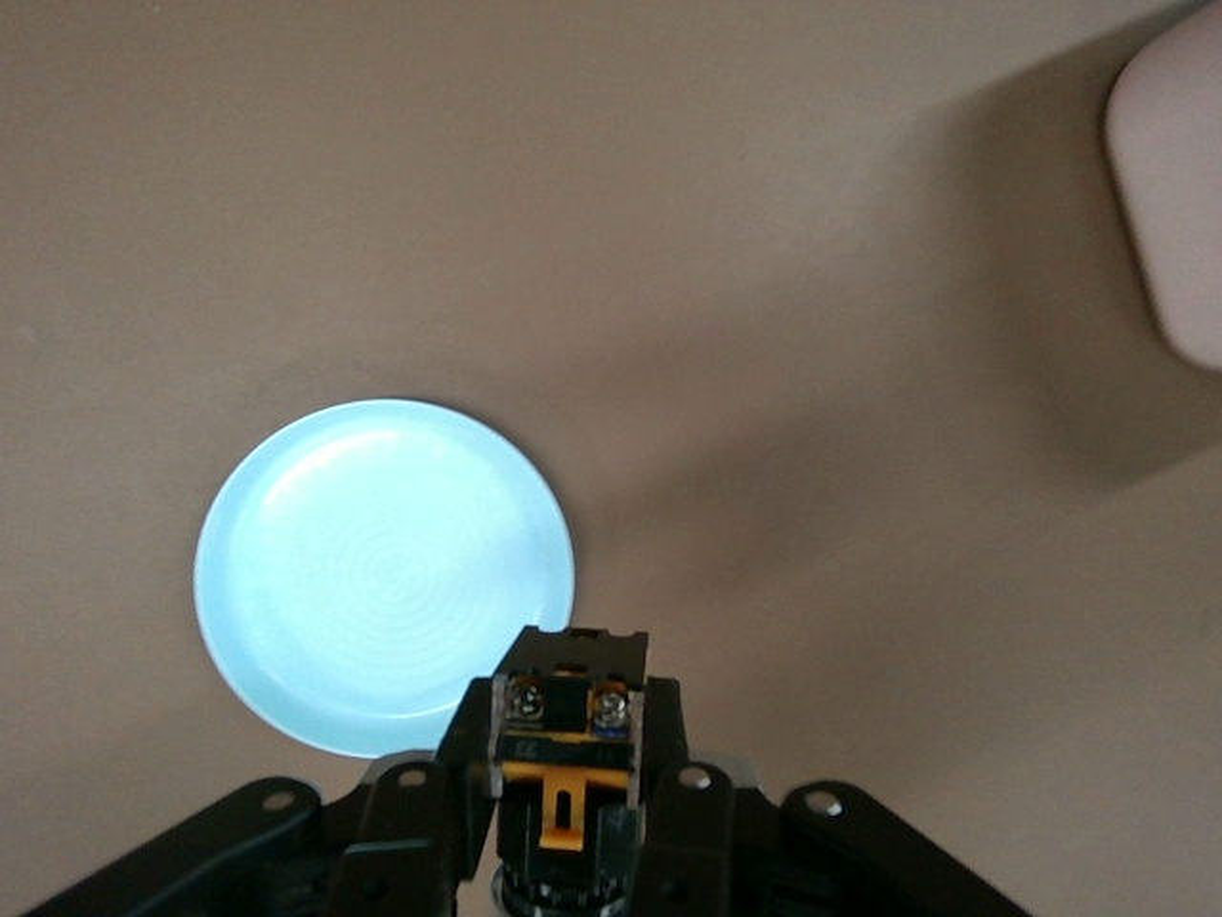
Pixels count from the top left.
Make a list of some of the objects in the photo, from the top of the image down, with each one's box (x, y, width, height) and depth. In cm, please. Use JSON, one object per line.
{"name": "pale pink plastic object", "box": [1106, 0, 116, 369], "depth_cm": 37.7}
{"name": "light blue plate", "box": [195, 399, 380, 358], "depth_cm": 38.0}

